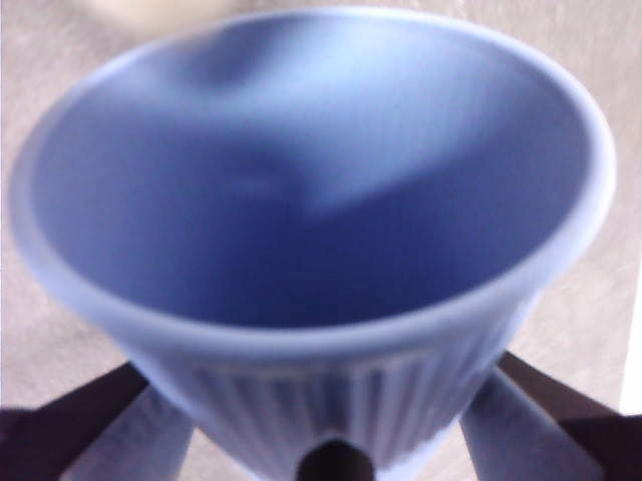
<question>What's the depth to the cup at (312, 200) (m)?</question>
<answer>0.128m</answer>
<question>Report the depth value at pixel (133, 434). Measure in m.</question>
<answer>0.097m</answer>
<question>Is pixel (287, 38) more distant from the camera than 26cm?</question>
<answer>nope</answer>
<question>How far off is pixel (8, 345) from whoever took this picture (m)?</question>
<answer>0.180m</answer>
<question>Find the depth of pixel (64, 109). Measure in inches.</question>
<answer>3.6in</answer>
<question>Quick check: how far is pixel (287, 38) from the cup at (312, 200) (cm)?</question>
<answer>4.2cm</answer>
